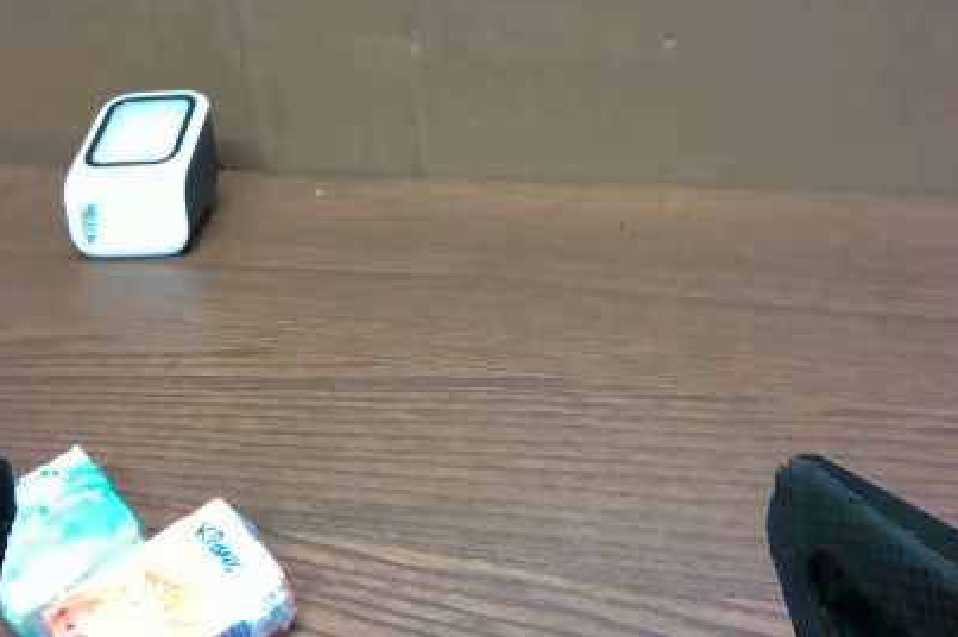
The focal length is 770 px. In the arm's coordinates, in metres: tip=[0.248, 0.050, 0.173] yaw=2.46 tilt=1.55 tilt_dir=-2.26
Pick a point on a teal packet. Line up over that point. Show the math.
Teal packet: pixel (74, 528)
Where the gripper would land: below the image
Offset right in the image ≈ -0.137 m
Offset up in the image ≈ 0.140 m
Image right, in the arm's axes = (cos(yaw), sin(yaw)) = (cos(2.46), sin(2.46)) = (-0.777, 0.630)
Image up, in the arm's axes = (-sin(yaw), cos(yaw)) = (-0.630, -0.777)
Move = offset right × image right + offset up × image up = -0.137 × (-0.777, 0.630) + 0.140 × (-0.630, -0.777) = (0.018, -0.195) m
Goal = tip + move = (0.248, 0.050) + (0.018, -0.195) = (0.266, -0.145) m
Length of the move = √(0.018² + (-0.195)²) = 0.196 m
Lined up already (within 0.02 m)? 0.196 ≥ 0.02, so no
